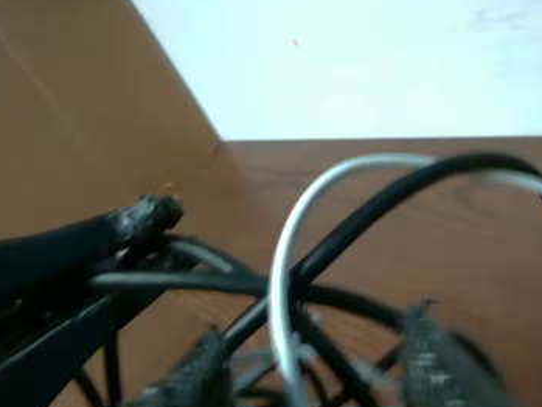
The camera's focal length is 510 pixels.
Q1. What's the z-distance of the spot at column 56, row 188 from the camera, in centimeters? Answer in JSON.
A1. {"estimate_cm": 85.2}

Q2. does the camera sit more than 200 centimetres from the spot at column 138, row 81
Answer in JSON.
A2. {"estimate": false}

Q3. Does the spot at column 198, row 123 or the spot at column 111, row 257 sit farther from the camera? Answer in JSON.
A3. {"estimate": "spot at column 198, row 123"}

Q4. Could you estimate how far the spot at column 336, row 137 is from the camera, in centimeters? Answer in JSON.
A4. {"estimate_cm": 77.8}

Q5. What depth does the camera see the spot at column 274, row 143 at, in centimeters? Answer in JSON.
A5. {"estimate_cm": 88.8}

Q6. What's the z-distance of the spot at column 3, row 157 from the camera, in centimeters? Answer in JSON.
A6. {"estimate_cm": 80.1}

